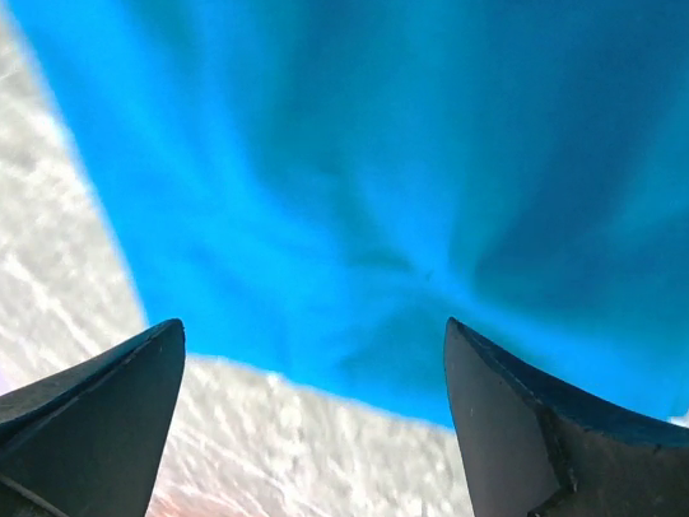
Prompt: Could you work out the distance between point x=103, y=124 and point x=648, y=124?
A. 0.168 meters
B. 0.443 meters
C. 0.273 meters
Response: A

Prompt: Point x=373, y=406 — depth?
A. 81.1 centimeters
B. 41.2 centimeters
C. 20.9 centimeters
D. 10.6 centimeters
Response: C

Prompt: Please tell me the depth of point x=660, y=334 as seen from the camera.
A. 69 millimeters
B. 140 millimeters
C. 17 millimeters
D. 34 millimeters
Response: B

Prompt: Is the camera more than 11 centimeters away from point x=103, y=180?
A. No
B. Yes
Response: B

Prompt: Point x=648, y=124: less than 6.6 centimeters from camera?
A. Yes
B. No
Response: B

